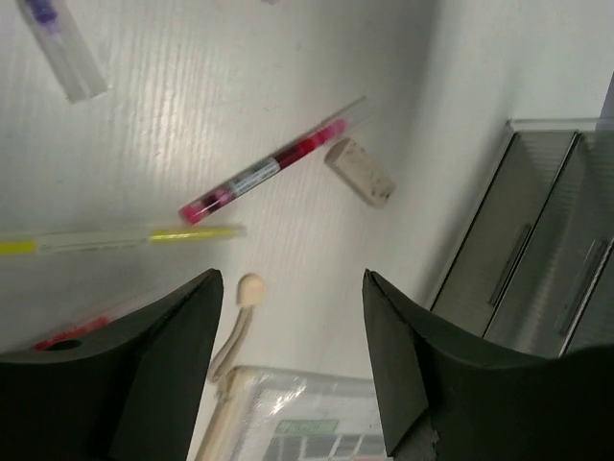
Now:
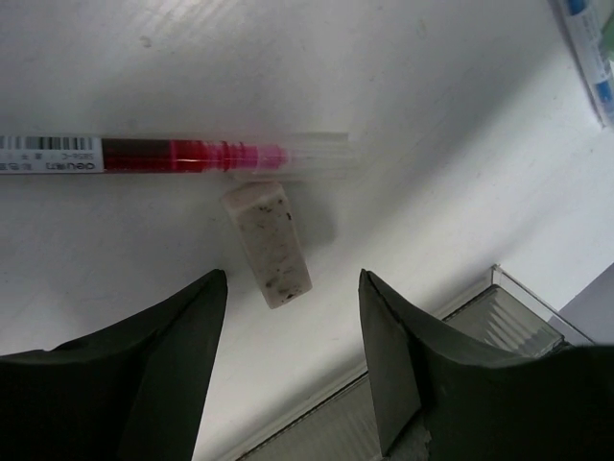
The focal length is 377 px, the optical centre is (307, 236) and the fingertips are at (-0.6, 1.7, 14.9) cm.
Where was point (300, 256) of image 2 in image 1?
[380, 169]
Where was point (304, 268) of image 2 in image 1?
[386, 175]
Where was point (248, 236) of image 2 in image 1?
[349, 170]
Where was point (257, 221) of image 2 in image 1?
[349, 160]
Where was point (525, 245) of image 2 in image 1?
[522, 92]
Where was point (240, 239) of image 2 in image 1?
[346, 174]
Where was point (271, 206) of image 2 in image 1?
[351, 149]
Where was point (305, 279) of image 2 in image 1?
[390, 181]
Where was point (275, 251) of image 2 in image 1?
[366, 172]
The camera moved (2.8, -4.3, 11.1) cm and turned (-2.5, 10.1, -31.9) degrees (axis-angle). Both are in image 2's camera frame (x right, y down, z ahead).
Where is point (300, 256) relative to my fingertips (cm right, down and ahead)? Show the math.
Match in image 1: (380, 169)
Lens distortion: small
Without the rotation = (380, 169) rotated by (2.5, -10.1, 31.9) degrees = (344, 185)
Parallax in y = 185 - 256 = -71 px
Pixels from centre = 185 - 236 = -51 px
Depth = (focal length * move down - pixels from centre * move ahead) / parallax = (377 * (-4.3) - (-51) * 11.1) / (-71) = (-1621.1 - (-566.1)) / (-71) = -1055 / (-71) = 14.9 cm
Right of the camera = (x - centre x) * depth / focal length = (300 - 307) * 14.9 / 377 = -0.3 cm
Down from the camera = (y - centre y) * depth / focal length = (256 - 236) * 14.9 / 377 = 0.8 cm
Offset = (right, down, depth) - fingertips = (-0.3, 0.8, 14.9) - (-0.6, 1.7, 14.9) = (0.3, -0.9, 0.0) cm
Would the fingertips close on that exact spot? maybe
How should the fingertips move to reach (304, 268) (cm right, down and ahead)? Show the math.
Match in image 1: (386, 175)
Lens distortion: small
Without the rotation = (386, 175) rotated by (2.5, -10.1, 31.9) degrees = (346, 193)
Parallax in y = 193 - 268 = -75 px
Pixels from centre = 193 - 236 = -43 px
Depth = (focal length * move down - pixels from centre * move ahead) / parallax = (377 * (-4.3) - (-43) * 11.1) / (-75) = (-1621.1 - (-477.3)) / (-75) = -1143.8 / (-75) = 15.3 cm
Right of the camera = (x - centre x) * depth / focal length = (304 - 307) * 15.3 / 377 = -0.1 cm
Down from the camera = (y - centre y) * depth / focal length = (268 - 236) * 15.3 / 377 = 1.3 cm
Offset = (right, down, depth) - fingertips = (-0.1, 1.3, 15.3) - (-0.6, 1.7, 14.9) = (0.5, -0.4, 0.4) cm
Would the fingertips close on that exact spot? yes
